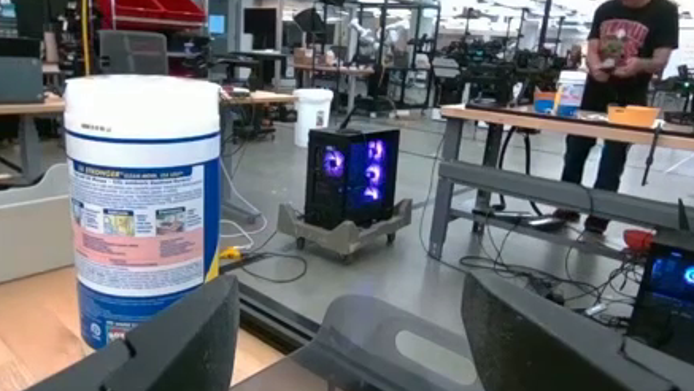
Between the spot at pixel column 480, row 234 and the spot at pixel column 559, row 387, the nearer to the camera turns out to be the spot at pixel column 559, row 387.
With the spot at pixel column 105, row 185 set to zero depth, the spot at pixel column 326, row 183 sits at 8 feet.
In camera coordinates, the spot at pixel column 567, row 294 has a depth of 9 feet.
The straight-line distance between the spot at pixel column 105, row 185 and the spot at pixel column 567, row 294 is 9 feet.
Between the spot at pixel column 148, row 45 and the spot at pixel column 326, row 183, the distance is 5 feet.
